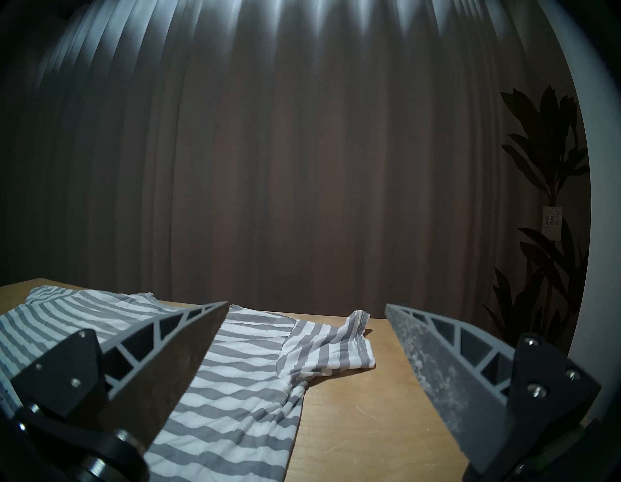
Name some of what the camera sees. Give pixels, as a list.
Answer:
- plant [544, 162]

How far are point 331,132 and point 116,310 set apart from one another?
3.314 ft

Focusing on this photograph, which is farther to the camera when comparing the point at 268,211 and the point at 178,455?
the point at 268,211

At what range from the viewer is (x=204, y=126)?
1089 mm

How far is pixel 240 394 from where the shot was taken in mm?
236

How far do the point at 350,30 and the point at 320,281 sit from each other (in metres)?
1.231

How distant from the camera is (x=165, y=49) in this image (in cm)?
105.6

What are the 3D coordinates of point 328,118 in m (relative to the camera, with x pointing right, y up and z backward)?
(0.096, 0.547, -1.041)

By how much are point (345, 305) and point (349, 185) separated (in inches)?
21.97

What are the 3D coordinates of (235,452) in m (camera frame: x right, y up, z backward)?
(-0.060, -0.178, -0.168)

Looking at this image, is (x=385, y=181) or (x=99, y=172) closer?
(x=385, y=181)

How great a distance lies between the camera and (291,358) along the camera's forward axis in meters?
0.314

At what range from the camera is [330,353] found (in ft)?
1.079

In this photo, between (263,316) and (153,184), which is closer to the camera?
(263,316)

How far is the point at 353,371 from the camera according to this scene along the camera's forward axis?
311 mm

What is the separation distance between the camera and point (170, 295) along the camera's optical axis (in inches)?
44.55

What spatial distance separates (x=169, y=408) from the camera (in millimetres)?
65

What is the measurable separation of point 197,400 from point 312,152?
1021 millimetres
